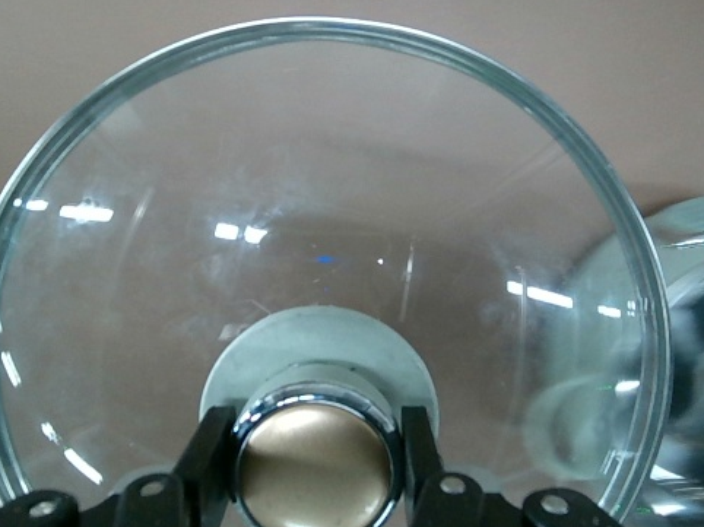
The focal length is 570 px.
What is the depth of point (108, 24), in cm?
44.5
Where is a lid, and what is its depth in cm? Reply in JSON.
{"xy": [453, 194], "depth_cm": 39.1}
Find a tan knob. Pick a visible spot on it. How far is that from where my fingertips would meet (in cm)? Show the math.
Where the fingertips would meet: pixel (316, 436), depth: about 16.4 cm
Tan knob: pixel (313, 479), depth: about 13.6 cm
Forward = object depth - fingertip depth = 13.6 - 16.4 = -2.8 cm
Right of the fingertips: about 0.1 cm
Down from the fingertips: about 0.0 cm
Distance = sqrt(forward^2 + right^2 + down^2) = sqrt((-2.8)^2 + 0.1^2 + 0.0^2) = 2.8 cm
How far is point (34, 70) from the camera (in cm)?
45.5
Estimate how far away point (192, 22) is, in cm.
44.1
